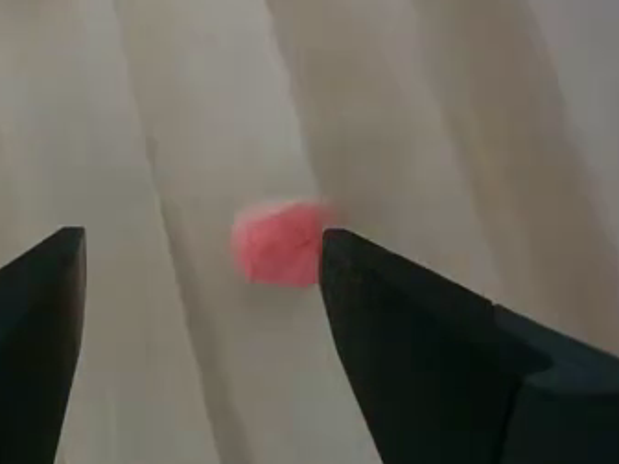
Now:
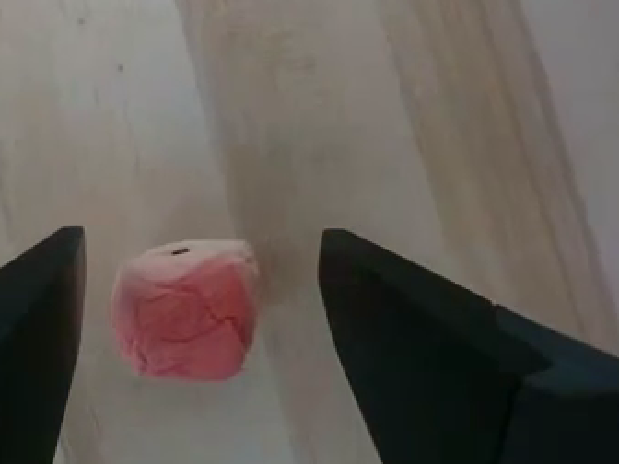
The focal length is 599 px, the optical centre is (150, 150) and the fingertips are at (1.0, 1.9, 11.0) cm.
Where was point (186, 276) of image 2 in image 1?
[280, 221]
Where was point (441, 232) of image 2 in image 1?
[468, 198]
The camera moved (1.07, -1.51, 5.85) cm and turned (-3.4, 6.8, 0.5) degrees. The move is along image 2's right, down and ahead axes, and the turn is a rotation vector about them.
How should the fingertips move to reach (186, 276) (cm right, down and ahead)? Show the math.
In image 1: (280, 221)
Lens distortion: small
Without the rotation = (280, 221) rotated by (3.4, -6.8, -0.5) degrees = (207, 183)
Disparity in y = 183 - 276 = -93 px
Pixels from centre = 183 - 150 = 33 px
Depth = (focal length · move down - pixels from centre · move ahead) / disparity = (599 · (-1.51) - 33 · 5.85) / (-93) = (-904.49 - 193.05) / (-93) = -1097.54 / (-93) = 11.8 cm
Right of the camera = (x - centre x) · depth / focal length = (186 - 150) · 11.8 / 599 = 0.7 cm
Down from the camera = (y - centre y) · depth / focal length = (276 - 150) · 11.8 / 599 = 2.5 cm
Offset = (right, down, depth) - fingertips = (0.7, 2.5, 11.8) - (1.0, 1.9, 11.0) = (-0.3, 0.6, 0.8) cm
Between the fingers? maybe
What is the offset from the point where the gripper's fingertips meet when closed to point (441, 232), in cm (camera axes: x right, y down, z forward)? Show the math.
In image 1: (468, 198)
Lens distortion: small
Without the rotation = (468, 198) rotated by (3.4, -6.8, -0.5) degrees = (381, 158)
Disparity in y = 158 - 232 = -74 px
Pixels from centre = 158 - 150 = 8 px
Depth = (focal length · move down - pixels from centre · move ahead) / disparity = (599 · (-1.51) - 8 · 5.85) / (-74) = (-904.49 - 46.8) / (-74) = -951.29 / (-74) = 12.9 cm
Right of the camera = (x - centre x) · depth / focal length = (441 - 150) · 12.9 / 599 = 6.3 cm
Down from the camera = (y - centre y) · depth / focal length = (232 - 150) · 12.9 / 599 = 1.8 cm
Offset = (right, down, depth) - fingertips = (6.3, 1.8, 12.9) - (1.0, 1.9, 11.0) = (5.3, -0.1, 1.9) cm
Between the fingers? no
